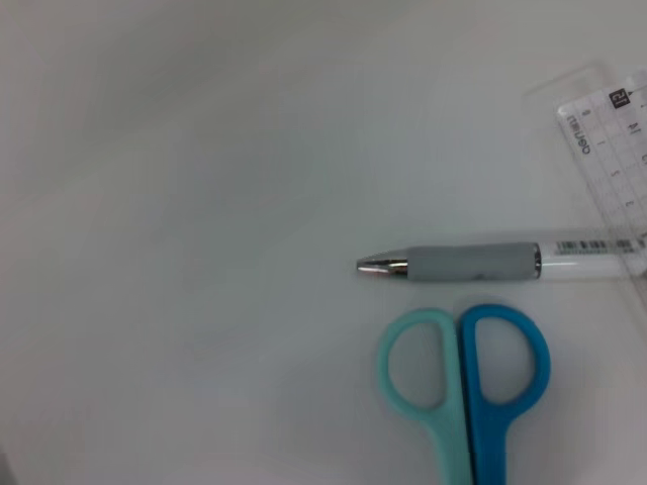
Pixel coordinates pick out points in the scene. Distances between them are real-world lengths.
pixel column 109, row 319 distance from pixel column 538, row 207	145 millimetres
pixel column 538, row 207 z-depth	197 millimetres
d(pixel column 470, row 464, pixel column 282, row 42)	151 millimetres
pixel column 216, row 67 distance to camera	216 millimetres
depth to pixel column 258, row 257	203 millimetres
